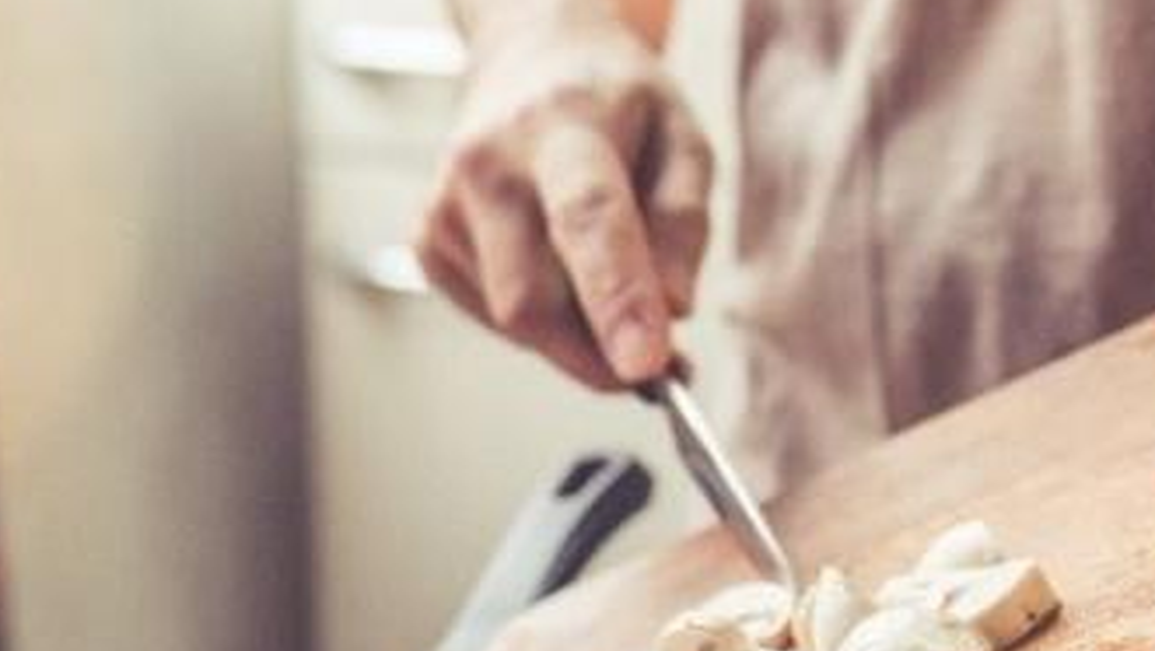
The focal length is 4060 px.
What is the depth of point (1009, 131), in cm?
104.7
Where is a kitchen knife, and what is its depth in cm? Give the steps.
Location: (719, 477)
Edge pixels: (656, 379), (789, 589)
Span in the image = sqrt((789 - 656)^2 + (589 - 379)^2) = 249 px
Actual span ≈ 5.6 cm
Depth = focal length * actual span / span in the image = 4060 * 5.6 / 249 = 91.3 cm
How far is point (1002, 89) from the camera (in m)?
1.047
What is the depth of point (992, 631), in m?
0.818
